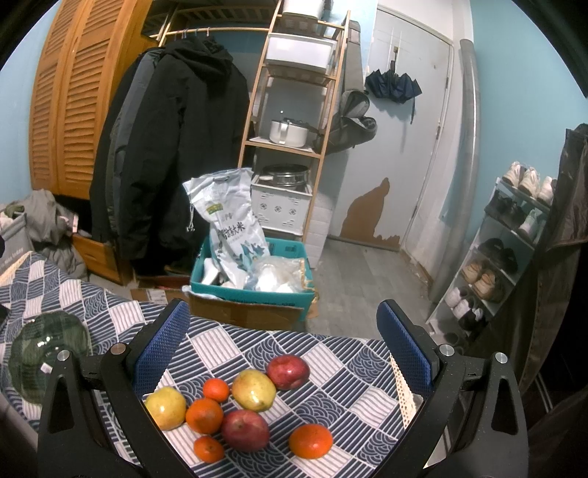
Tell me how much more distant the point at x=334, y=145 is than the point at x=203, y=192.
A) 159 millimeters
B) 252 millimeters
B
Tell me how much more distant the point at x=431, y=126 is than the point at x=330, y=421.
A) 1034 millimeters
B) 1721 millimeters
A
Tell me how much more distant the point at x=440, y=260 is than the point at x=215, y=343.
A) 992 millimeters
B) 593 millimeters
A
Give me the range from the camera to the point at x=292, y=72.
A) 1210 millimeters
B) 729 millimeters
B
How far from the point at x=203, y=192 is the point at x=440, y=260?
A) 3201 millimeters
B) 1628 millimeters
B
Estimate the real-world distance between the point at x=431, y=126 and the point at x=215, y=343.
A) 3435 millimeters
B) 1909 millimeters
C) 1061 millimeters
B
